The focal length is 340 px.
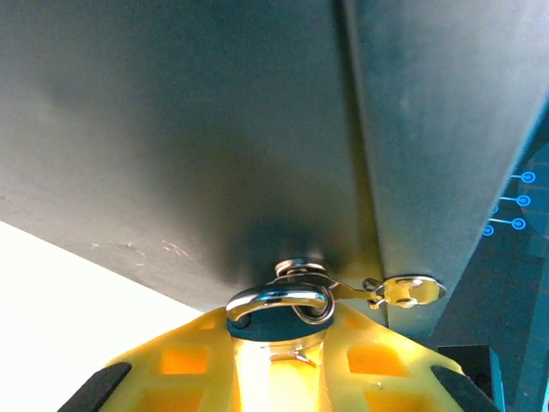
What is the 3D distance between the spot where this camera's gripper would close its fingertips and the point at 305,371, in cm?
1.4

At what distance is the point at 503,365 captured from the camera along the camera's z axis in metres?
0.516

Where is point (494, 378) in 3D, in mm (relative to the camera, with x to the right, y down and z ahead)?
(97, 76, 145)

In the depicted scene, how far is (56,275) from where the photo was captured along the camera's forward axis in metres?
0.148

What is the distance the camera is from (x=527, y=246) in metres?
0.510

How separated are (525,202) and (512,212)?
0.076ft

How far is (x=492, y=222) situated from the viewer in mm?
543

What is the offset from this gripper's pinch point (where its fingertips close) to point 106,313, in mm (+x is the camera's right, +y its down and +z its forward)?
(-87, 21, 75)

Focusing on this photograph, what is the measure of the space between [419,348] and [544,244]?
57.4cm

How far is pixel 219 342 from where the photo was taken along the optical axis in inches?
2.77

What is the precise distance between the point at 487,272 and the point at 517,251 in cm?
5.5

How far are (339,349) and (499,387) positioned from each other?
0.427ft

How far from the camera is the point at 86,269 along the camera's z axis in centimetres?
15.7

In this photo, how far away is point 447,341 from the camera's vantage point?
0.566m

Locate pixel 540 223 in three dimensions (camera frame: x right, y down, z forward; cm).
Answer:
(40.6, 2.7, 50.3)

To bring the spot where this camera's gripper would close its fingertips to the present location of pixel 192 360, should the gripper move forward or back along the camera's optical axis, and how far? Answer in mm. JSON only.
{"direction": "back", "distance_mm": 23}

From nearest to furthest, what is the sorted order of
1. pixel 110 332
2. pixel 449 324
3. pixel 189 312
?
pixel 110 332 < pixel 189 312 < pixel 449 324

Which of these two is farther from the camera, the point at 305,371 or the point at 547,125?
the point at 547,125

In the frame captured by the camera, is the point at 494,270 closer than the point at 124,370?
No

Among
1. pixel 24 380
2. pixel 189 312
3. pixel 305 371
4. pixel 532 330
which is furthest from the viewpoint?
pixel 532 330

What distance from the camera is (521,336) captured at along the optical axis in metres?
0.505

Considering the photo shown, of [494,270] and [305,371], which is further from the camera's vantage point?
[494,270]

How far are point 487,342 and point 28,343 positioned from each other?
2.016 feet

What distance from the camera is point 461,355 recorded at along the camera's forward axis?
15.2cm

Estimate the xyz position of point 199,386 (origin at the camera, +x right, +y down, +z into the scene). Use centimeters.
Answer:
(-1.3, 3.1, 5.6)

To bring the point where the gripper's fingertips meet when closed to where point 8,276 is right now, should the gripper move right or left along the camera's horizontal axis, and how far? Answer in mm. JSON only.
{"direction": "left", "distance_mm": 109}

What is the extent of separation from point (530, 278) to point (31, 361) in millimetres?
616
